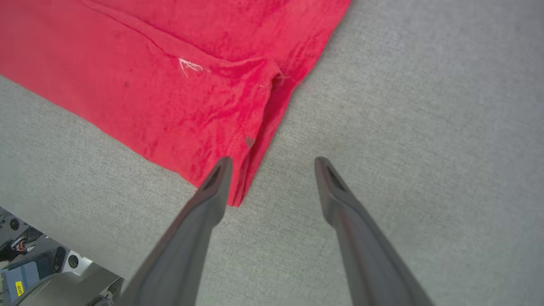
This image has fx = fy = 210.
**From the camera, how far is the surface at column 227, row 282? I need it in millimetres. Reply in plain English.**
The camera is separated from the surface at column 227, row 282 by 179mm.

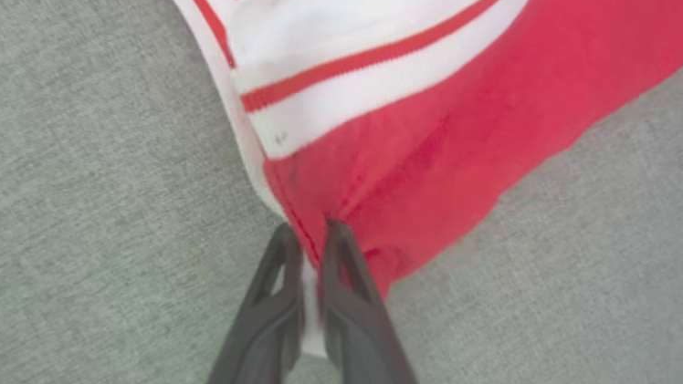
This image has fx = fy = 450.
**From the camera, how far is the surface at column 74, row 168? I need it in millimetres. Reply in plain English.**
The camera is separated from the surface at column 74, row 168 by 129mm.

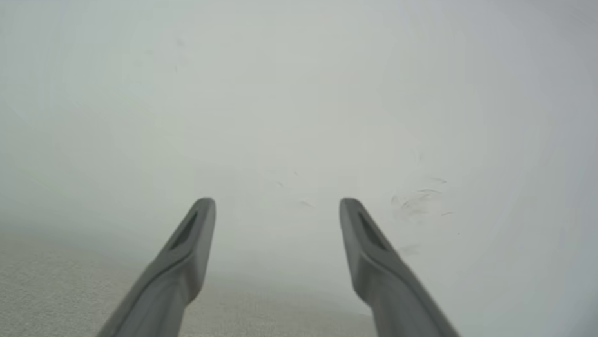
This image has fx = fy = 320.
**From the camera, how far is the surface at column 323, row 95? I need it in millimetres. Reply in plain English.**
The camera is separated from the surface at column 323, row 95 by 512mm.

